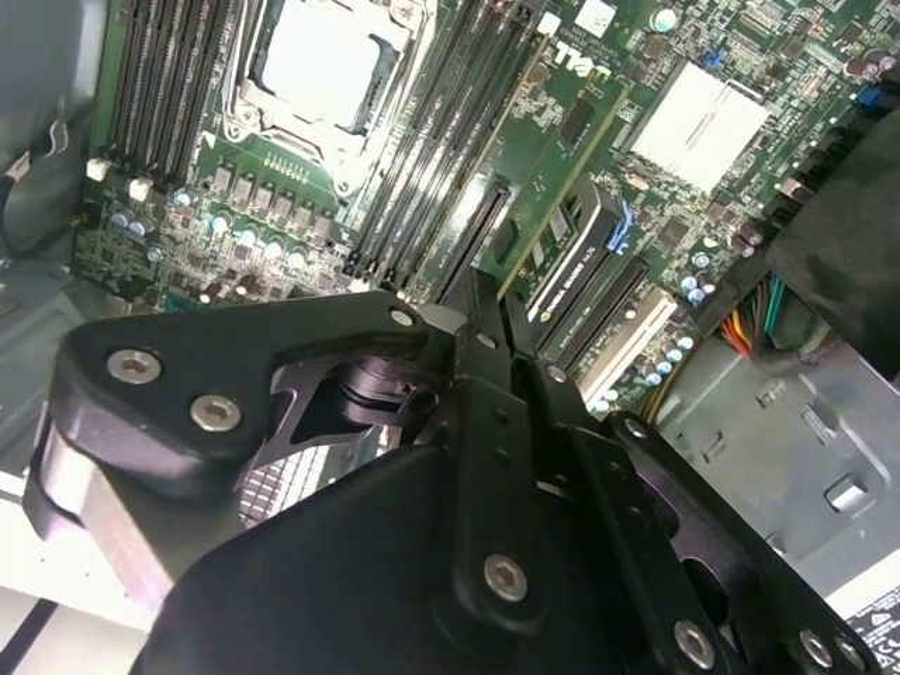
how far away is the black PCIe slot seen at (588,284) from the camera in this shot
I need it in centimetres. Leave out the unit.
28.7
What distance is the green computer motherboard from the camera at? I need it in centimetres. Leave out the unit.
25.9
